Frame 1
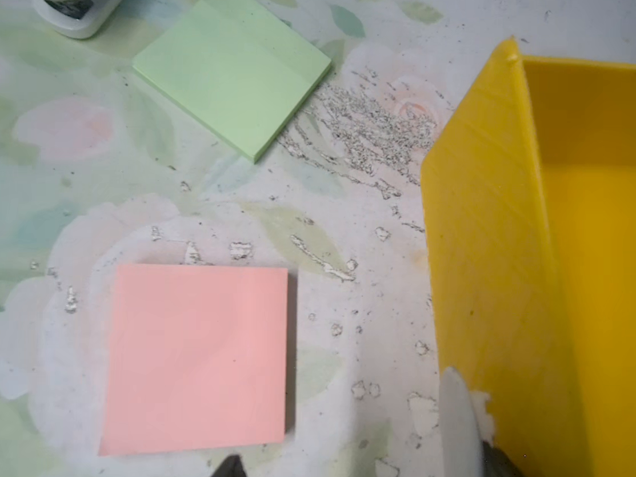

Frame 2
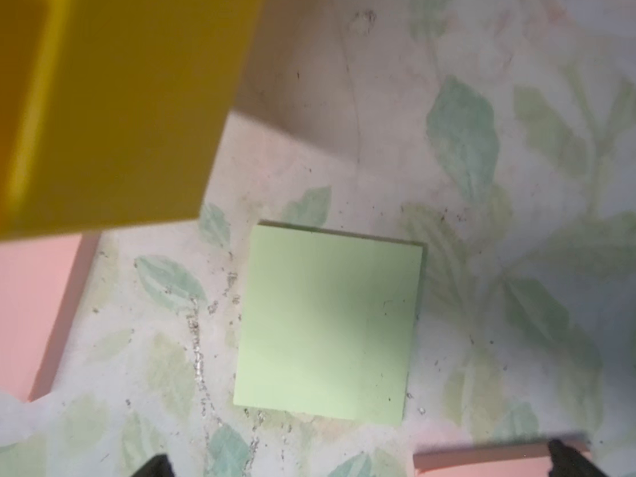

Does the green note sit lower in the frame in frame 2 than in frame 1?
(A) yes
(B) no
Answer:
(A)
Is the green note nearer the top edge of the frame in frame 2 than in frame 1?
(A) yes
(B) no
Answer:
(B)
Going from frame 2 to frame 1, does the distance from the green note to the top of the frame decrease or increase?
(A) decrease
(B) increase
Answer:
(A)
